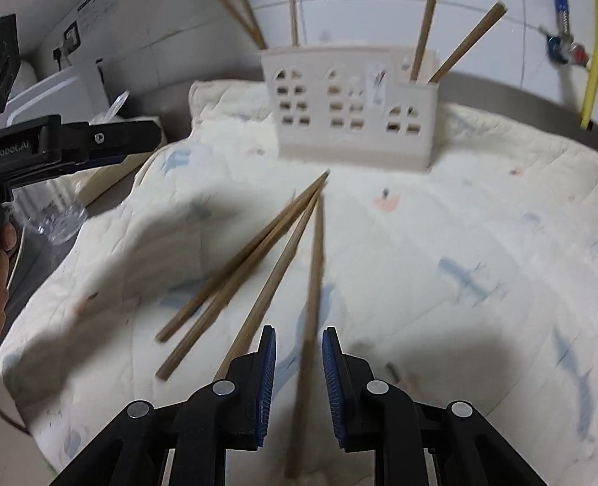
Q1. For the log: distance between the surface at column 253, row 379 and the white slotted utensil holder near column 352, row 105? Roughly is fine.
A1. approx. 28cm

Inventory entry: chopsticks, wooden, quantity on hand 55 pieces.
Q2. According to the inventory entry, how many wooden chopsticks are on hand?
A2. The entry lists 55 pieces on hand.

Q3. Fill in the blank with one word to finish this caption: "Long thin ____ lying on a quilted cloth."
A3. Sticks

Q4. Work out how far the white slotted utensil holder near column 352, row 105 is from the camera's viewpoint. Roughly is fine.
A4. approx. 27cm

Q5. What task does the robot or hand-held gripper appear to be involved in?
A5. It seems to be picking up thin wooden sticks and placing them in a basket.

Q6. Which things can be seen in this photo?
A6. Brown sticks, a white perforated basket, a patterned quilted cloth, a clear container and black gripper parts are in view.

